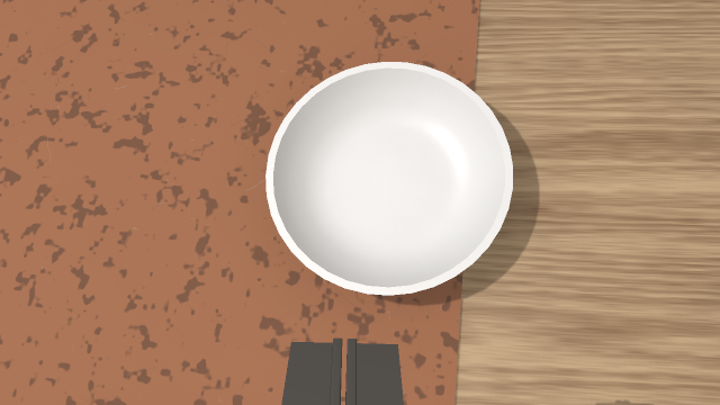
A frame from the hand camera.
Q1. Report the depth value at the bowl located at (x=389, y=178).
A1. The depth is 243 millimeters.

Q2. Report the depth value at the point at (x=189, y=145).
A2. The depth is 260 millimeters.

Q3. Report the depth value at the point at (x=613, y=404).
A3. The depth is 215 millimeters.

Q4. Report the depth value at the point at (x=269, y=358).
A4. The depth is 230 millimeters.

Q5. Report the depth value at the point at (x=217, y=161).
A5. The depth is 257 millimeters.

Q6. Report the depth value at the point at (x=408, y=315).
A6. The depth is 230 millimeters.

